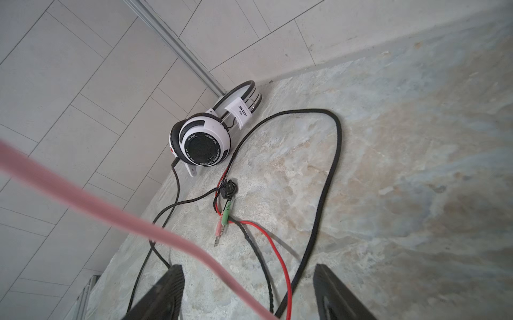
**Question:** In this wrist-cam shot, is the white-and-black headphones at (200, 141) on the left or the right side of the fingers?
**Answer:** Left.

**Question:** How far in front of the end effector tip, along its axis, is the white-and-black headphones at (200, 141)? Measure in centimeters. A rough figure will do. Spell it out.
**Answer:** Twenty-six centimetres.

